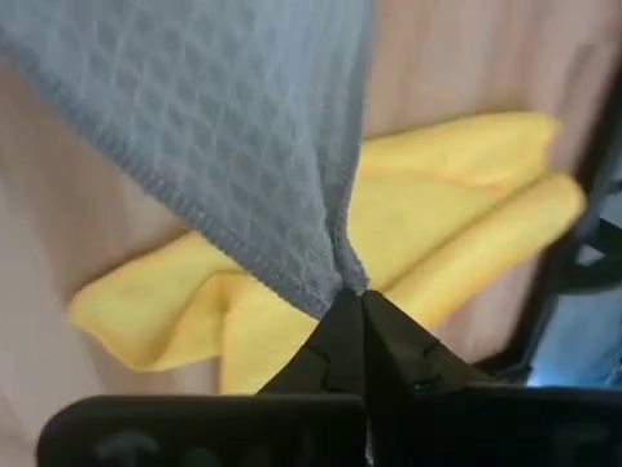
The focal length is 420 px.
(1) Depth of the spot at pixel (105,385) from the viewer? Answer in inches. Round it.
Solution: roughly 10 in
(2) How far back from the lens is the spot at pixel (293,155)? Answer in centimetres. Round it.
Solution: roughly 14 cm
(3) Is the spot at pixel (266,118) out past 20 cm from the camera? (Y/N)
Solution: N
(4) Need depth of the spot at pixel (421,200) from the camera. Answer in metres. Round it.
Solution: roughly 0.27 m
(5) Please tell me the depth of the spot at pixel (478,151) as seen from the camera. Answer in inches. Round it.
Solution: roughly 10 in
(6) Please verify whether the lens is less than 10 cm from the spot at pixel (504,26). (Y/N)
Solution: N
